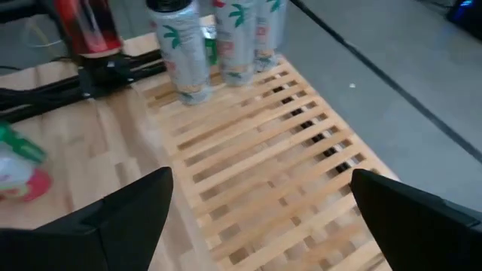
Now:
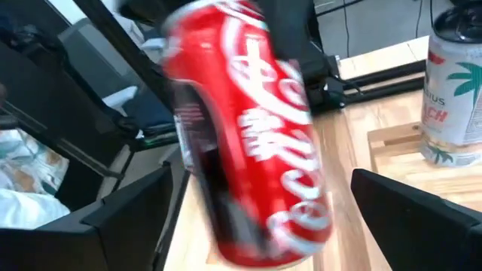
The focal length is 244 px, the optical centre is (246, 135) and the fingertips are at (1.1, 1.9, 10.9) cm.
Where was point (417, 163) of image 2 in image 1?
[179, 107]
